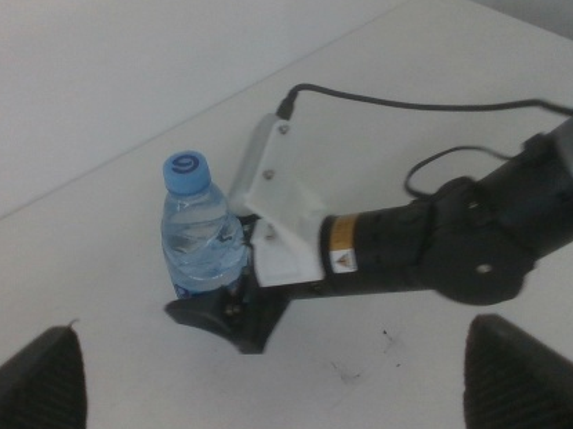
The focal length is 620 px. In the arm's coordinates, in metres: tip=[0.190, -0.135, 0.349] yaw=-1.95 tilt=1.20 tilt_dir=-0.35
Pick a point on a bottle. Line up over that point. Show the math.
Bottle: pixel (202, 233)
Spot straight below the gripper: below the image
Offset right in the image ≈ -0.059 m
Offset up in the image ≈ 0.245 m
Image right, in the arm's axes = (cos(yaw), sin(yaw)) = (cos(-1.95), sin(-1.95)) = (-0.370, -0.929)
Image up, in the arm's axes = (-sin(yaw), cos(yaw)) = (0.929, -0.370)
Move = offset right * image right + offset up * image up = -0.059 * (-0.370, -0.929) + 0.245 * (0.929, -0.370) = (0.249, -0.036) m
Goal = tip + move = (0.190, -0.135) + (0.249, -0.036) = (0.439, -0.171) m
Length of the move = sqrt(0.249^2 + (-0.036)^2) = 0.252 m
Already lined up (within 0.02 m)? 0.252 >= 0.02, so no
